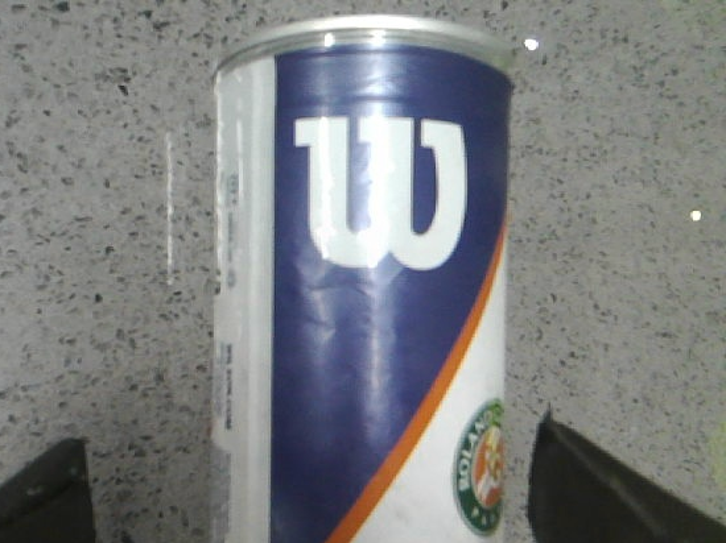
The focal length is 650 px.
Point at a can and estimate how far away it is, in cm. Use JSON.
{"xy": [363, 124], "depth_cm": 12.5}
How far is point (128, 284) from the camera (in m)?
0.18
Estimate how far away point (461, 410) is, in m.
0.13
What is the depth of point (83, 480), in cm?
10.8
